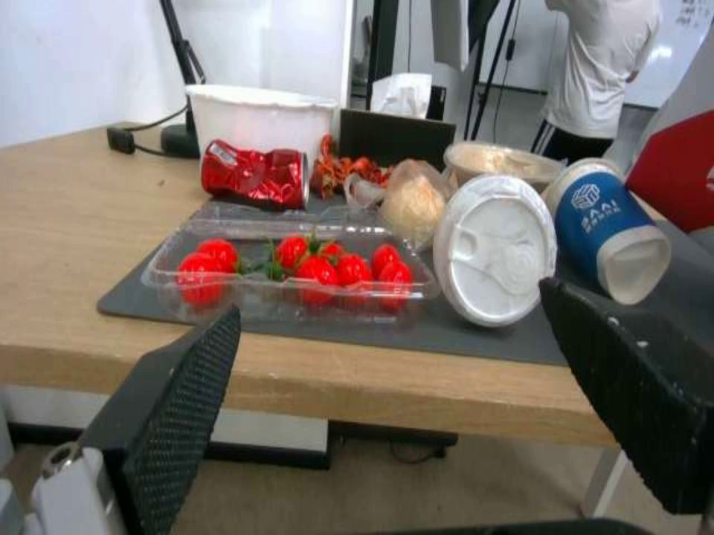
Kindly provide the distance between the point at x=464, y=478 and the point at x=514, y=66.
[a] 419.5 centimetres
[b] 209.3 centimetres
b

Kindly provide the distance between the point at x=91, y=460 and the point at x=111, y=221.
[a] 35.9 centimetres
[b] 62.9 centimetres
a

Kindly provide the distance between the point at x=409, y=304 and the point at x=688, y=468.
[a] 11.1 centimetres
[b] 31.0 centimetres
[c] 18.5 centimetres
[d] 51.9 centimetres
c

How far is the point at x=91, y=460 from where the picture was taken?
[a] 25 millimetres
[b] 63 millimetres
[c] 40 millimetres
b

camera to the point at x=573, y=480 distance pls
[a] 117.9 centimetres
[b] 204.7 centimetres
a

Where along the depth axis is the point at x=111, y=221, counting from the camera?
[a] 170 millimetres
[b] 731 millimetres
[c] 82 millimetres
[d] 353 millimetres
d

